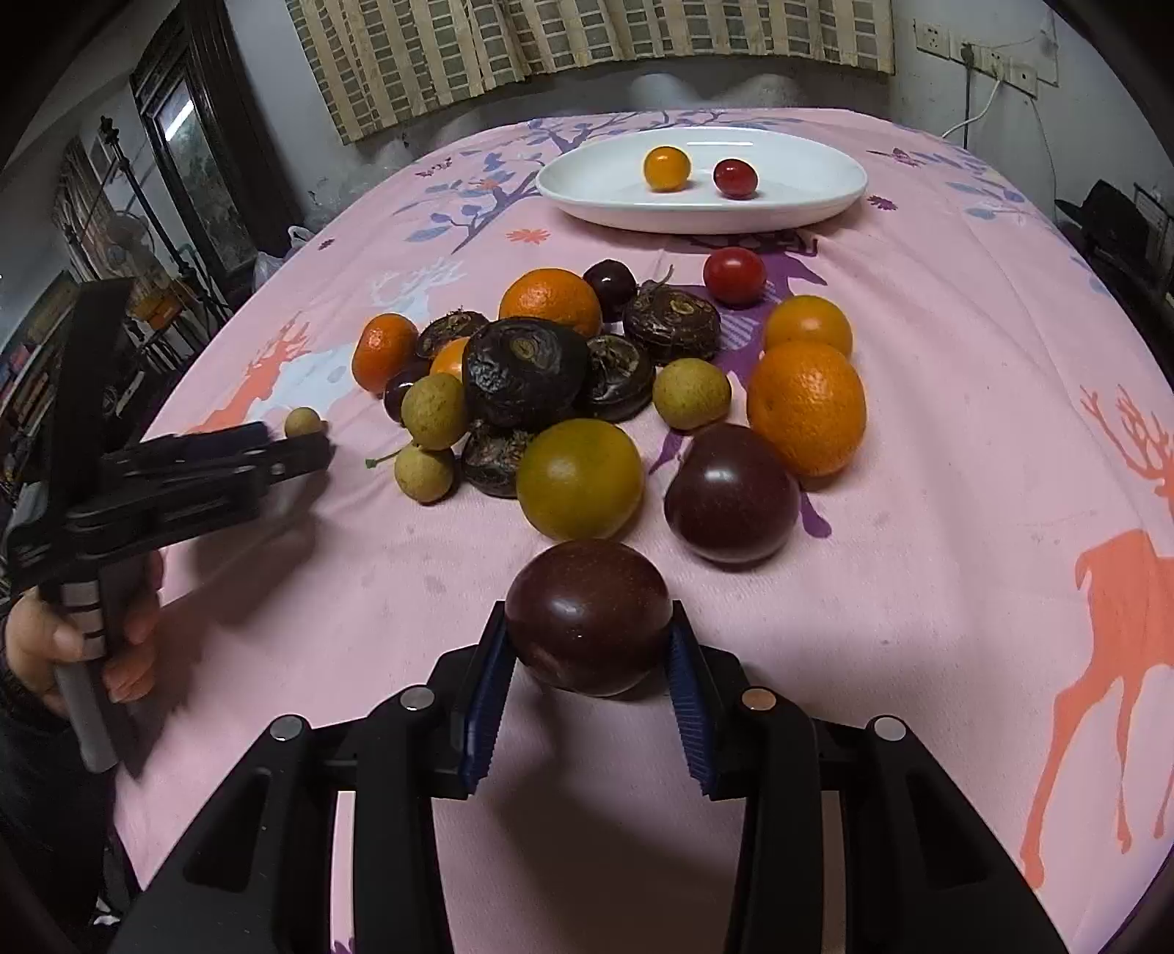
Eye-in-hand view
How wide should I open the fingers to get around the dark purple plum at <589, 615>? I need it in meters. 0.038 m
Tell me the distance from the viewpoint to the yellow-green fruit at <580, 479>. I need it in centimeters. 12.7 cm
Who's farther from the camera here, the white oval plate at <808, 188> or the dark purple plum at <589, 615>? the white oval plate
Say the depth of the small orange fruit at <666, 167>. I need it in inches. 10.6 in
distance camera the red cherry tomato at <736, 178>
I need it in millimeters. 245 mm
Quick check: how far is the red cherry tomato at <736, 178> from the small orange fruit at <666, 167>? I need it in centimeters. 5.8 cm
